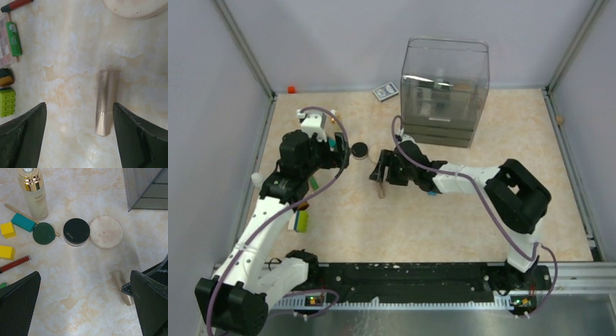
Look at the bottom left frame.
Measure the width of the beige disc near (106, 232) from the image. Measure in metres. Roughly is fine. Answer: Approx. 0.08 metres
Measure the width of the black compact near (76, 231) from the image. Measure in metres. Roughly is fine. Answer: Approx. 0.06 metres
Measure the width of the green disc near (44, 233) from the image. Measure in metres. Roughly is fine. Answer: Approx. 0.05 metres
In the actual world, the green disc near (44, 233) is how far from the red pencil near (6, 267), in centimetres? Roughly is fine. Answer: Approx. 11 centimetres
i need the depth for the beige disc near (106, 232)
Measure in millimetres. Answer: Approx. 384 millimetres
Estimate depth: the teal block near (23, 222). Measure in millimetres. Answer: Approx. 361 millimetres
